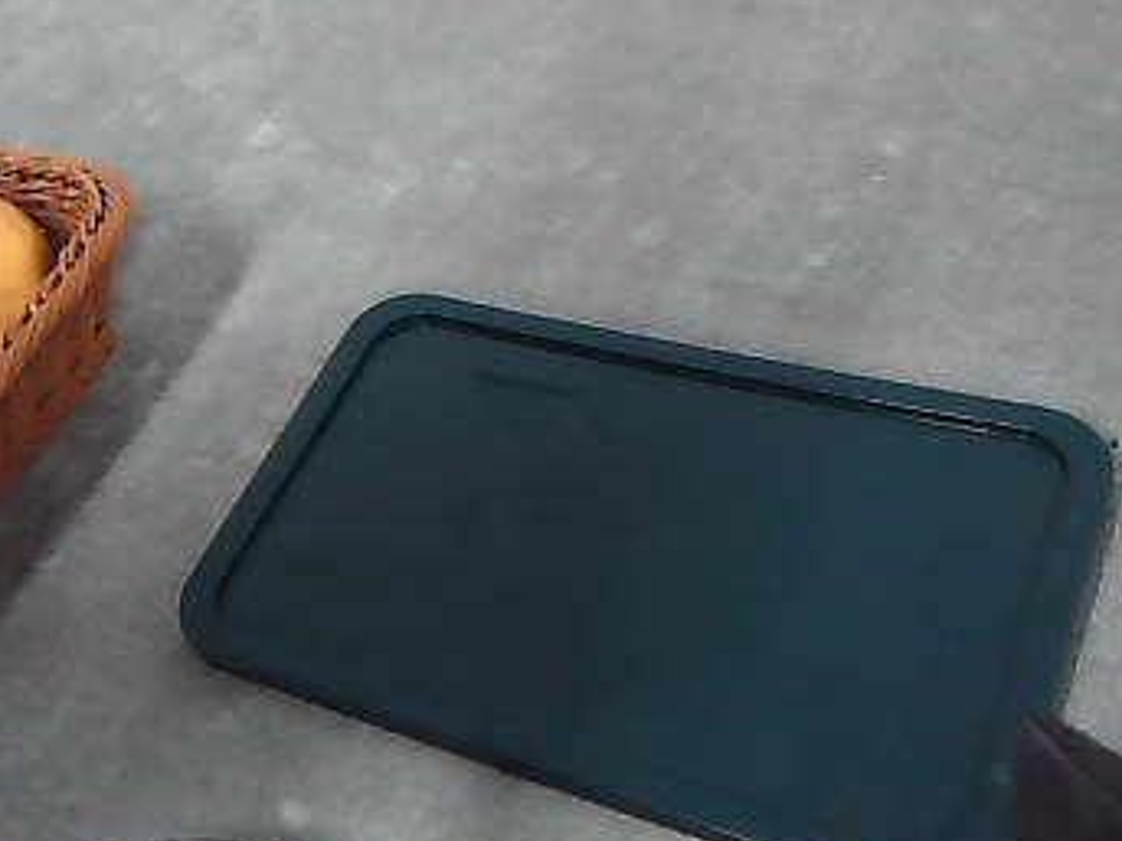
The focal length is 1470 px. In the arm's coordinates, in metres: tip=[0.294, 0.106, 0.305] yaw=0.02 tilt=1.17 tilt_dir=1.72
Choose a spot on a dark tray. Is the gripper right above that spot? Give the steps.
Dark tray: at (655, 584)
Spot straight below the gripper: below the picture
Gap right in the picture ~ -0.016 m
Gap up in the picture ~ 0.219 m
Picture right, in the arm's axes = (cos(yaw), sin(yaw)) = (cos(0.02), sin(0.02)) = (1.000, 0.020)
Picture up, in the arm's axes = (-sin(yaw), cos(yaw)) = (-0.020, 1.000)
Move = gap right * picture right + gap up * picture up = -0.016 * (1.000, 0.020) + 0.219 * (-0.020, 1.000) = (-0.020, 0.219) m
Target = tip + move = (0.294, 0.106) + (-0.020, 0.219) = (0.274, 0.325) m
Length of the move = sqrt((-0.020)**2 + 0.219**2) = 0.220 m
Lined up (within 0.02 m)? 0.220 >= 0.02, so no
